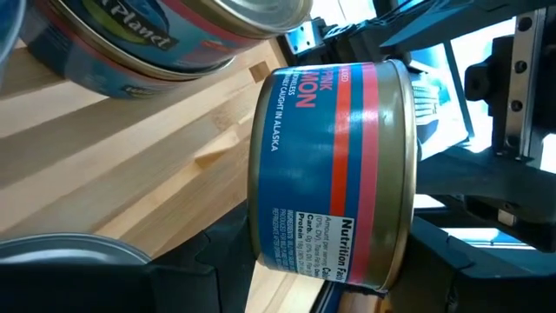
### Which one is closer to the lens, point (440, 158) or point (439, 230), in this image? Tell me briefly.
Point (439, 230) is closest.

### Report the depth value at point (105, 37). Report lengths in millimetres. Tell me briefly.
It's 87 millimeters away.

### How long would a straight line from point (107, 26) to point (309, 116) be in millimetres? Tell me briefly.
Approximately 66 millimeters.

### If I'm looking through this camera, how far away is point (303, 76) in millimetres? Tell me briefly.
It's about 83 millimeters away.

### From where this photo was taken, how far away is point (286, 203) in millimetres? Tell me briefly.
74 millimeters, roughly.

